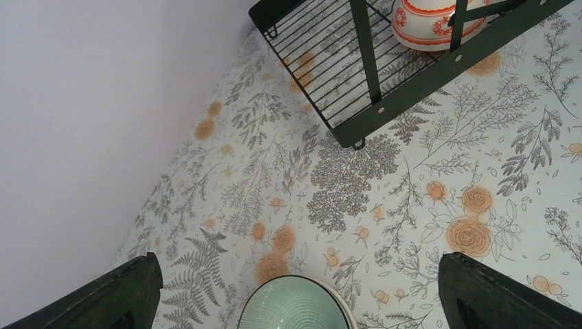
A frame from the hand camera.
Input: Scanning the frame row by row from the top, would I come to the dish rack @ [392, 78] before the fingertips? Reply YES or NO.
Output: YES.
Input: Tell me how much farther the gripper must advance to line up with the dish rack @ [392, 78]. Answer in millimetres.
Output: 339 mm.
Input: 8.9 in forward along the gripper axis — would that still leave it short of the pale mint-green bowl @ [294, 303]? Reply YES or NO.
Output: NO.
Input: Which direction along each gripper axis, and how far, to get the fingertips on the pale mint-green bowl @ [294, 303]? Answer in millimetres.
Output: Left by 2 mm, down by 181 mm and forward by 138 mm.
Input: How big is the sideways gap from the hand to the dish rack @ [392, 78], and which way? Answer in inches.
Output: Right by 5.1 in.
